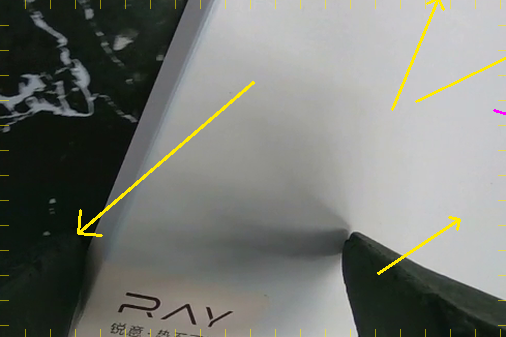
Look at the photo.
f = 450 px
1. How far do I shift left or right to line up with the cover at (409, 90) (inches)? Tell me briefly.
2.3 inches to the right, approximately.
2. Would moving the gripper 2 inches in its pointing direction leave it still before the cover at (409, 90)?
No.
